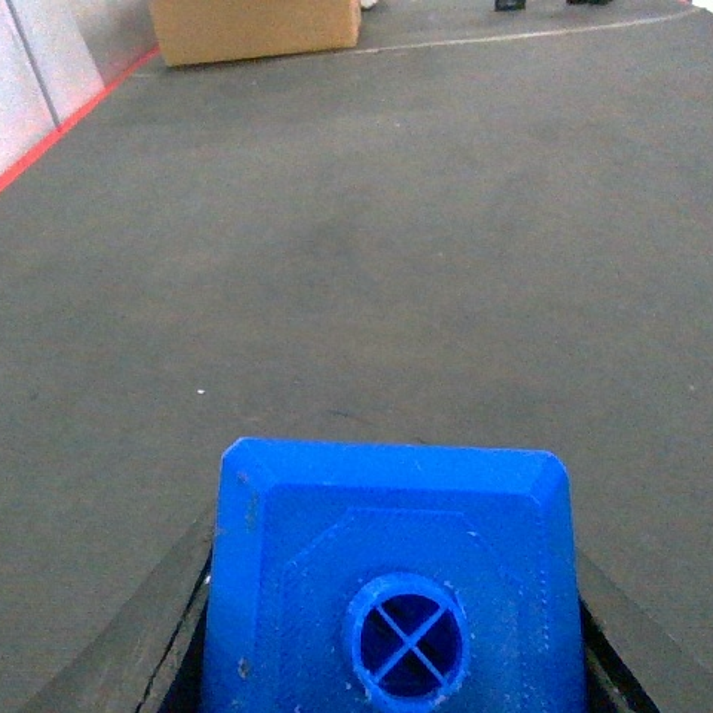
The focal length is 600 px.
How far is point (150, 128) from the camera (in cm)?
106.3
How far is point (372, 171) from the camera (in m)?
0.80
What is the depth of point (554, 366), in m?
0.46
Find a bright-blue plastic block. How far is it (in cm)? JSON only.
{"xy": [391, 578], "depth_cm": 6.8}
